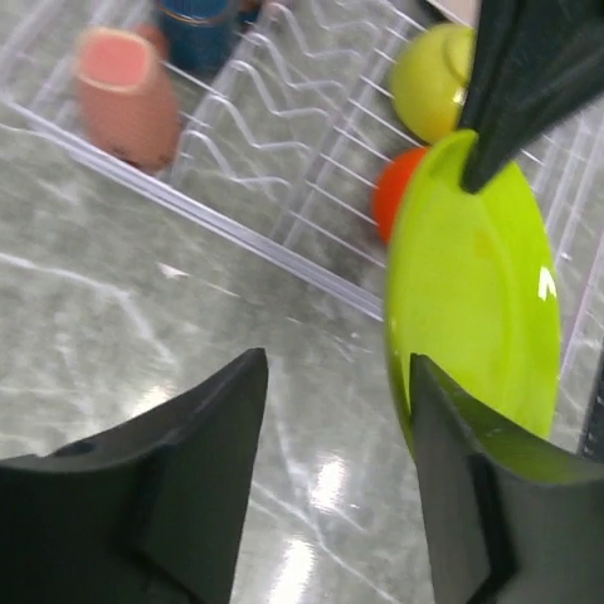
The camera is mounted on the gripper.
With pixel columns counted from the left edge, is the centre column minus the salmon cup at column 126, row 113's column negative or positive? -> positive
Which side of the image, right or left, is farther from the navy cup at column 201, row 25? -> right
